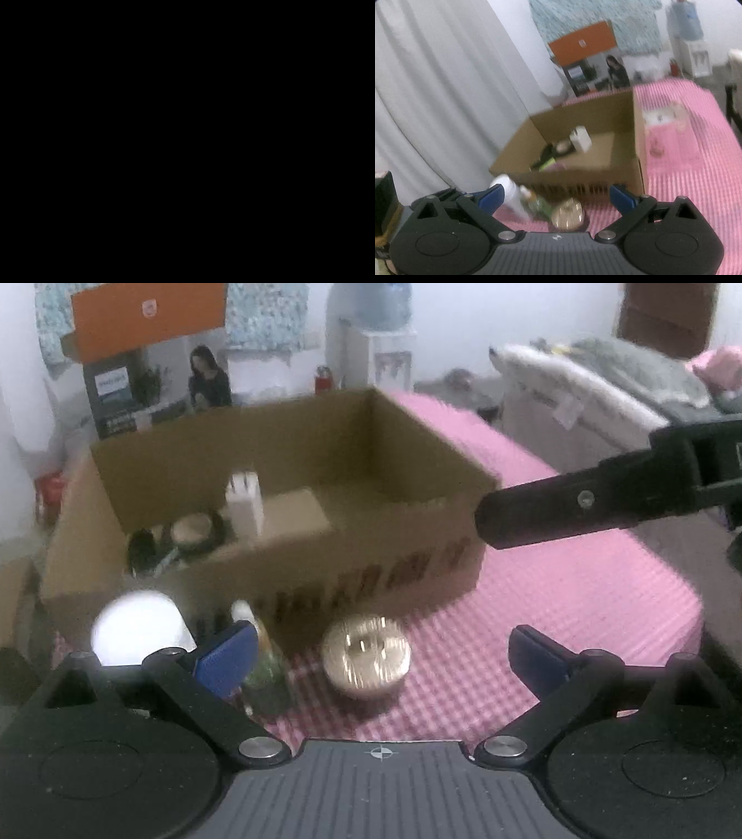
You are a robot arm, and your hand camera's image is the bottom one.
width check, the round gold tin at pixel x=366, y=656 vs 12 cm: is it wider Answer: no
